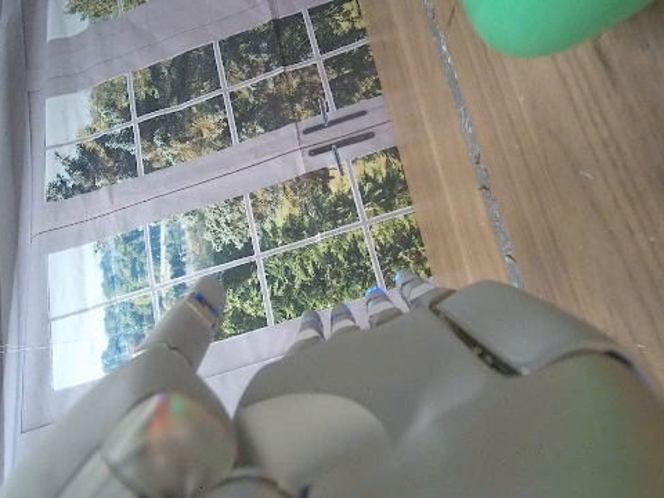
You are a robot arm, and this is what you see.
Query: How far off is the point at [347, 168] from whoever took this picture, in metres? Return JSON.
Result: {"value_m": 0.566}
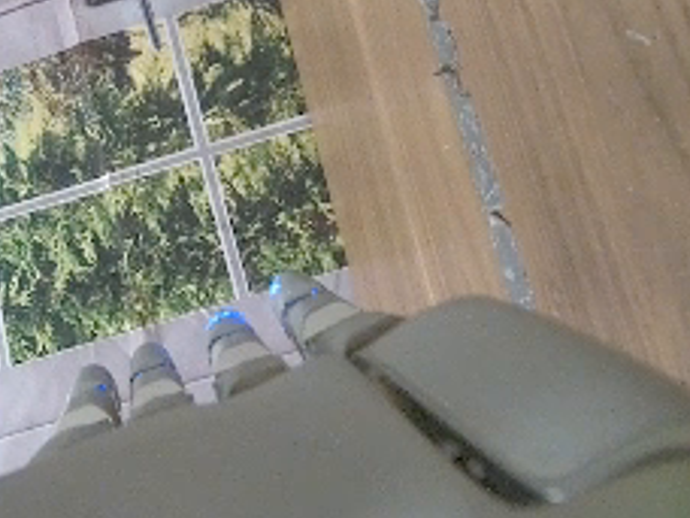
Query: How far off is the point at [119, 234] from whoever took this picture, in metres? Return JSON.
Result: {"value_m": 0.520}
